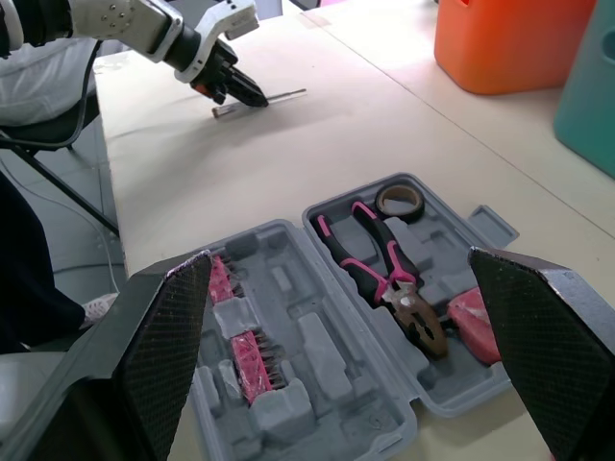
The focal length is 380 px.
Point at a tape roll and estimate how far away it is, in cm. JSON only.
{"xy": [398, 201], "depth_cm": 34.9}
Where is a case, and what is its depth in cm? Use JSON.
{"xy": [353, 372], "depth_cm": 24.7}
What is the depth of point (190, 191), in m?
0.40
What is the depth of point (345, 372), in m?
0.25
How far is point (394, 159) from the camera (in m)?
0.41
